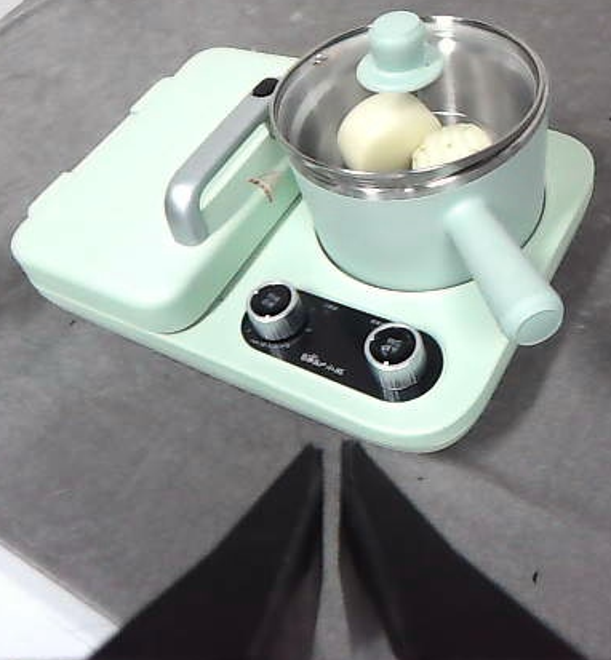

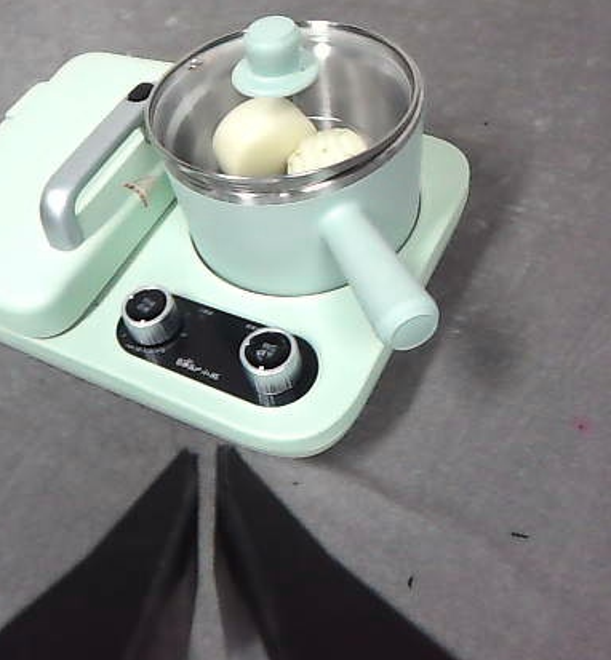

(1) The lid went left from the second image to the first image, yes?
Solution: no
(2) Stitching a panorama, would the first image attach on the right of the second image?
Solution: no
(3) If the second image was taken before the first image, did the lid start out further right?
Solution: no
